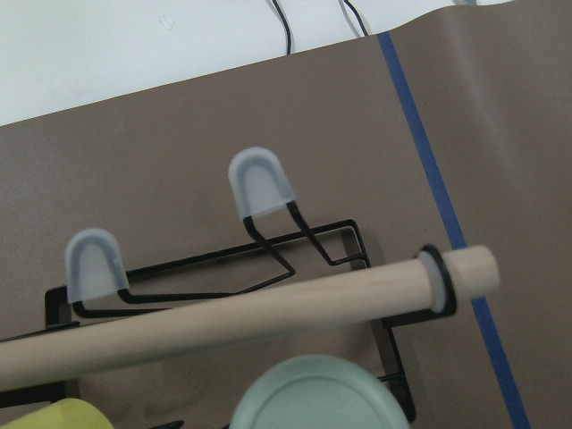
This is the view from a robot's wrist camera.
The camera depth at the wooden dowel located at (x=269, y=308) is 4.4 in.
The vector from the wooden dowel located at (x=269, y=308) to the spot at pixel (x=112, y=256) has a length of 2.6 in.
Judging by eye, the spot at pixel (x=112, y=256) is 5.7 in from the camera.
Of the spot at pixel (x=115, y=21) and the spot at pixel (x=228, y=355), the shallower in depth is the spot at pixel (x=228, y=355).
Checking the spot at pixel (x=443, y=171) against the spot at pixel (x=5, y=35), the farther from the camera turns out to be the spot at pixel (x=5, y=35).
Relative to the camera, the spot at pixel (x=530, y=416) sits at a depth of 10.1 in.
